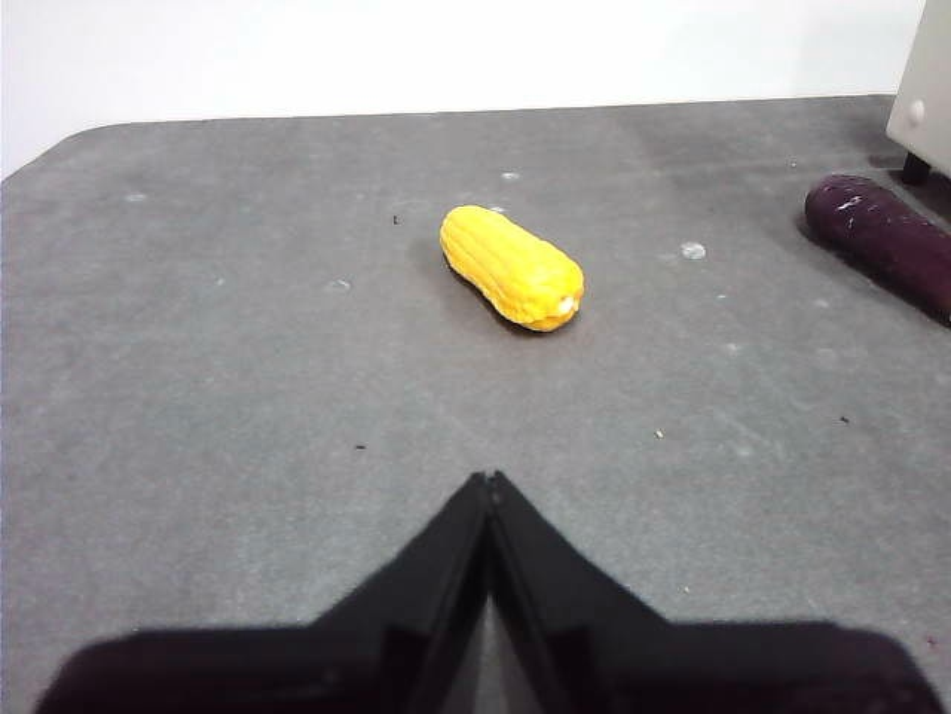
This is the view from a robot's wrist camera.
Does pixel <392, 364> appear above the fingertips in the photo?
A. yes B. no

A.

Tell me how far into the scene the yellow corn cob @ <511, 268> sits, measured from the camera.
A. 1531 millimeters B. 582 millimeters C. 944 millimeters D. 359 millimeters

D.

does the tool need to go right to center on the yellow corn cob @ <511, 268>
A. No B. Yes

B.

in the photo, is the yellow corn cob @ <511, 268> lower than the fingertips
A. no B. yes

A.

